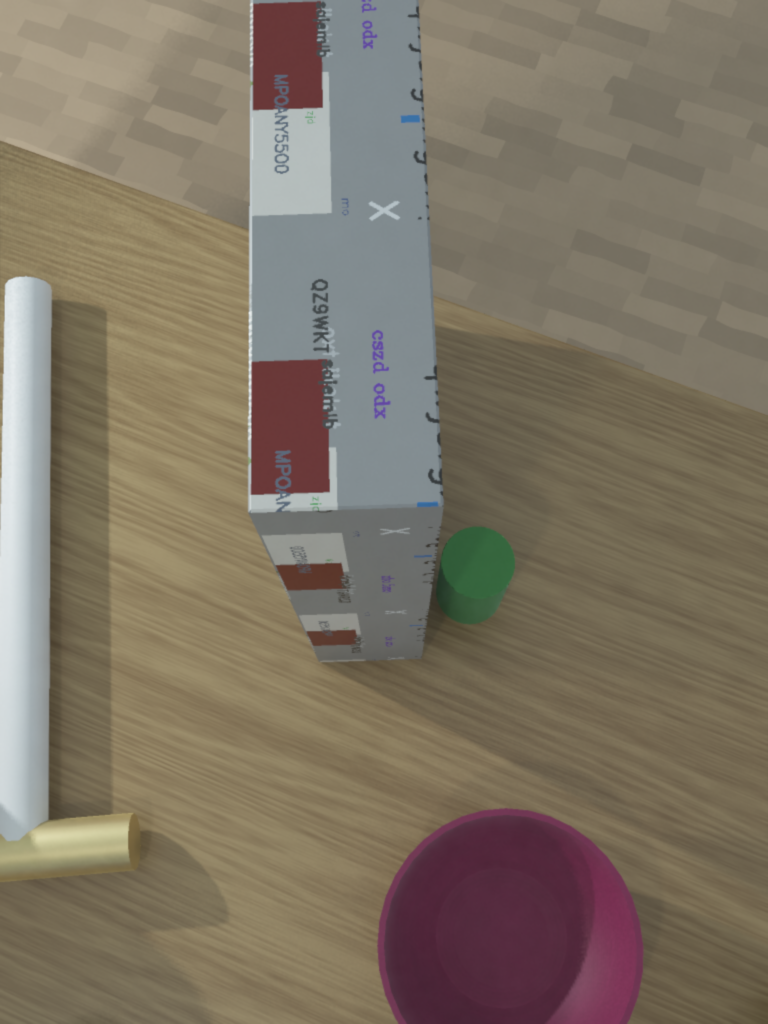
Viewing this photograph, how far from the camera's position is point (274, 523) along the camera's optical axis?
30.3cm

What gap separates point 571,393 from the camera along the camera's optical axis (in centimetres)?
59.9

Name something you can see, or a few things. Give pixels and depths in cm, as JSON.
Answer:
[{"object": "box", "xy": [343, 323], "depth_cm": 30.7}]

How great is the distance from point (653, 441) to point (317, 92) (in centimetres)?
32.4

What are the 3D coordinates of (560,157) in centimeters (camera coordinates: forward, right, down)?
(139.9, 23.2, -46.5)

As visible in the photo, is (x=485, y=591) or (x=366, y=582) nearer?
(x=366, y=582)

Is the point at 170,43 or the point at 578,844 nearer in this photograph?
the point at 578,844

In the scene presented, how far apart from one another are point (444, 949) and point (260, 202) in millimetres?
366

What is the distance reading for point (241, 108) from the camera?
142.7 centimetres

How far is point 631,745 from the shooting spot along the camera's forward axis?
54.4cm

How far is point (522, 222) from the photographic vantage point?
4.504 feet

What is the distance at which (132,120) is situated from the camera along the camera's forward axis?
1423 millimetres

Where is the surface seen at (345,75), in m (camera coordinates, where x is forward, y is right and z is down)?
(0.331, -0.012, -0.135)

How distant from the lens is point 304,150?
0.323m

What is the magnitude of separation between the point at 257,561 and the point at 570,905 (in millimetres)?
235

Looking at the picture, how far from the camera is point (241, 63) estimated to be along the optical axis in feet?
4.747

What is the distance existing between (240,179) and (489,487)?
947 mm

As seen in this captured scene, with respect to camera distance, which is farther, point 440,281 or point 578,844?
point 440,281
